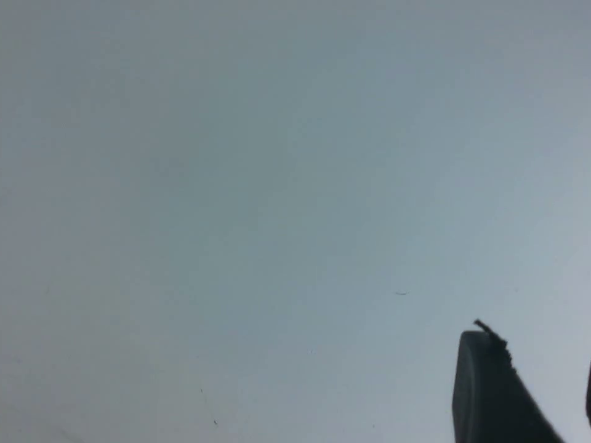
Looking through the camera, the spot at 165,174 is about 12.9 inches away.
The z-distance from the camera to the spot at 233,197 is 13.0 inches.
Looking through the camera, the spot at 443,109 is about 12.8 inches away.
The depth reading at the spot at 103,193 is 12.9 inches.
